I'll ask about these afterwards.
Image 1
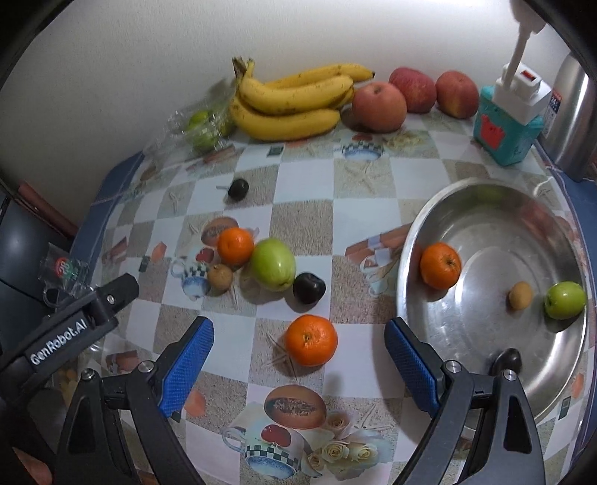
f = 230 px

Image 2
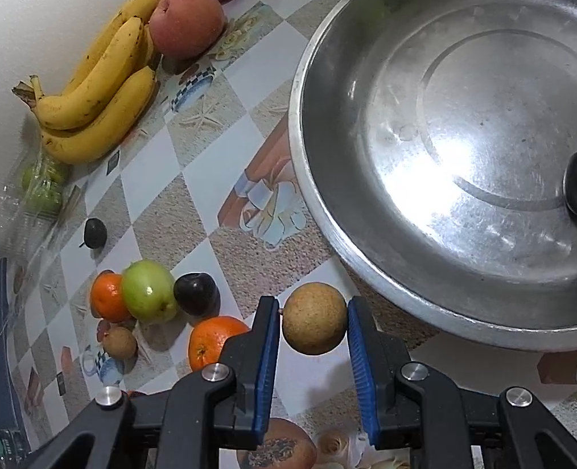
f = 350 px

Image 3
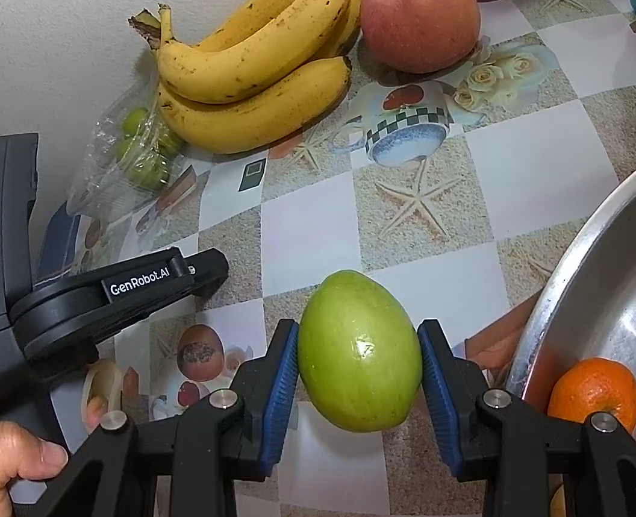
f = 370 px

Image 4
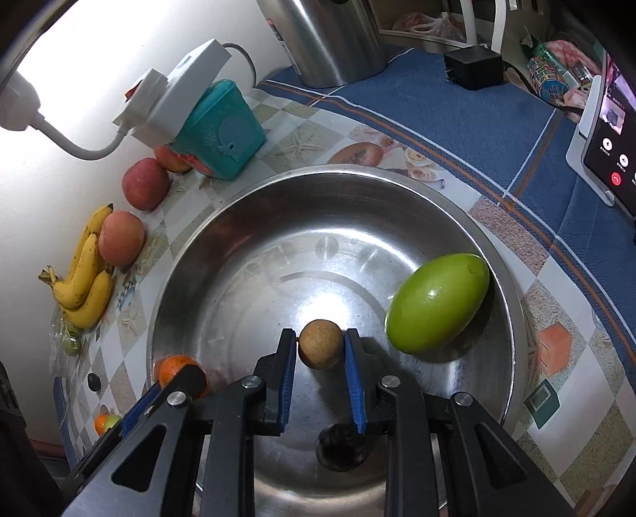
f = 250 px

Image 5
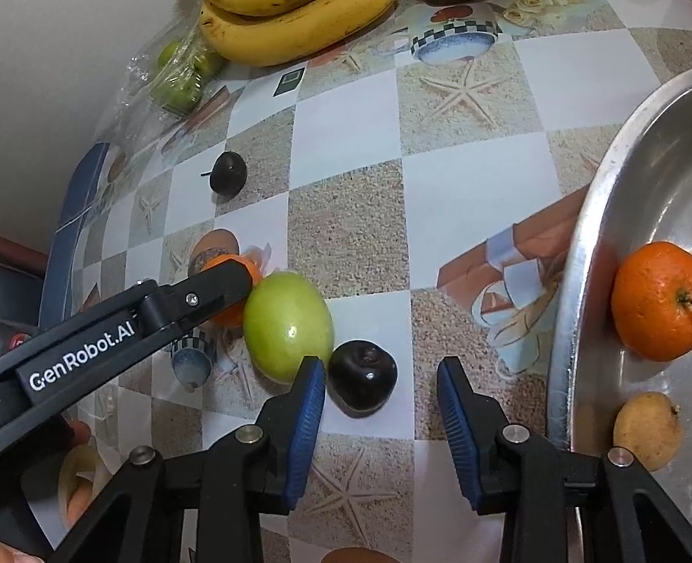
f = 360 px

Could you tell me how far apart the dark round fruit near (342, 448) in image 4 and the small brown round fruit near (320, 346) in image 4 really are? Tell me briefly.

About 53 millimetres, straight-line.

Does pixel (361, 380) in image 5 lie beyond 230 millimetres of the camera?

no

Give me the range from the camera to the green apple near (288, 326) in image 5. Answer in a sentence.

I'd estimate 131 millimetres.

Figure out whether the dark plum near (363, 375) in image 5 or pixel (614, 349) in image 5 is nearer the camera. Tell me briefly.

pixel (614, 349) in image 5

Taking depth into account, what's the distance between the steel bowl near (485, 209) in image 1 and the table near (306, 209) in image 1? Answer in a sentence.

The distance is about 187 millimetres.

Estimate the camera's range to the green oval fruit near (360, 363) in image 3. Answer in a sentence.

I'd estimate 95 millimetres.

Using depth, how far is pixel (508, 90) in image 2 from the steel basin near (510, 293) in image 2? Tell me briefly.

Looks like 104 millimetres.

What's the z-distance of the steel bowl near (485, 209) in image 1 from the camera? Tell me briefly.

Maybe 166 millimetres.

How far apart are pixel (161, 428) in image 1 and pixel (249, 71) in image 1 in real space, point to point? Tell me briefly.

Close to 386 millimetres.

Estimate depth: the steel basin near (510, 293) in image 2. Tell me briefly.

Depth: 122 millimetres.

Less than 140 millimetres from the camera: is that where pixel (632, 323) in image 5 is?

yes

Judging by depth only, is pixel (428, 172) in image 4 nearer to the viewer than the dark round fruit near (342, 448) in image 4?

no

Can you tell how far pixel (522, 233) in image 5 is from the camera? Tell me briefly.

Depth: 122 millimetres.

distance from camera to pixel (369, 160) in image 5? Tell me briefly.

Roughly 164 millimetres.

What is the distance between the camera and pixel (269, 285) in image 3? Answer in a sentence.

That's 213 millimetres.

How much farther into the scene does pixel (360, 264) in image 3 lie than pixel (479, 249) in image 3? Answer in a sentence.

Pixel (360, 264) in image 3 is farther by 31 millimetres.

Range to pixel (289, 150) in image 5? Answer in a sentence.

It's about 195 millimetres away.

